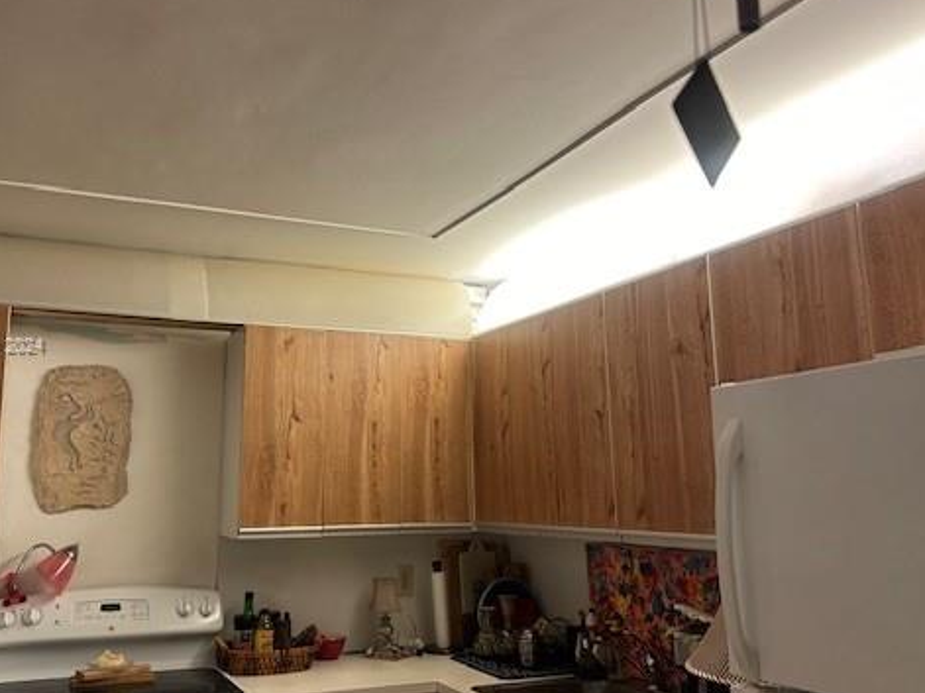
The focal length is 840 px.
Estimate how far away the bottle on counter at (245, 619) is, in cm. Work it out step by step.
Edges: (250, 590), (243, 641)
Real span ≈ 19.4 cm
Apparent span = sqrt((250 - 243)^2 + (641 - 590)^2) = 51 px
Depth = focal length * real span / apparent span = 840 * 19.4 / 51 = 319.5 cm
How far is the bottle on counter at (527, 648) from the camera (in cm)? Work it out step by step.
Edges: (527, 629), (527, 668)
Real span ≈ 13.8 cm
Apparent span = 668 - 629 = 39 px
Depth = focal length * real span / apparent span = 840 * 13.8 / 39 = 297.2 cm
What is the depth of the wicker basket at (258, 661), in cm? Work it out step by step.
Edges: (215, 654), (314, 662)
Real span ≈ 35.0 cm
Apparent span = sqrt((314 - 215)^2 + (662 - 654)^2) = 99 px
Depth = focal length * real span / apparent span = 840 * 35.0 / 99 = 297.0 cm
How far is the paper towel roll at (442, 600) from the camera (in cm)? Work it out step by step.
Edges: (437, 559), (443, 650)
Real span ≈ 36.6 cm
Apparent span = sqrt((443 - 437)^2 + (650 - 559)^2) = 91 px
Depth = focal length * real span / apparent span = 840 * 36.6 / 91 = 337.8 cm
